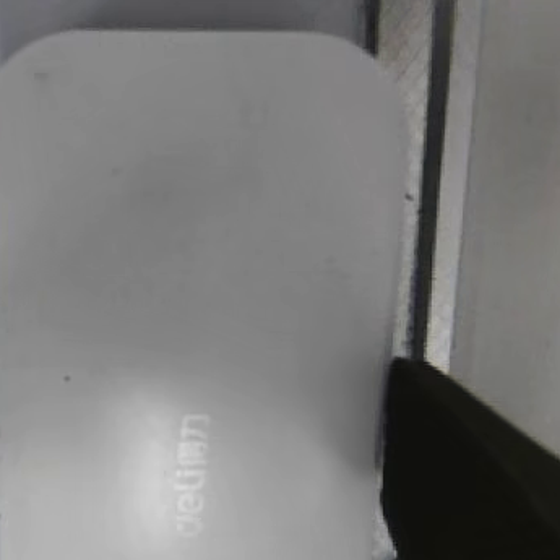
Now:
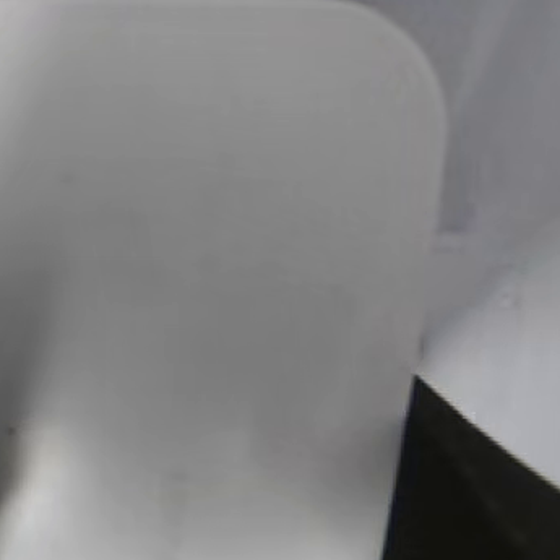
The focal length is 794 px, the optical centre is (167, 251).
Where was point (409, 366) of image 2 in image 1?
moved
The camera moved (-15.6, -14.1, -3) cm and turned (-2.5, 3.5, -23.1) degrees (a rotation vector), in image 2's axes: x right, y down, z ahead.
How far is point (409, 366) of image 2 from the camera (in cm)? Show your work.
In image 1: it moved, so can't triangulate
Depth ~ 10.0 cm
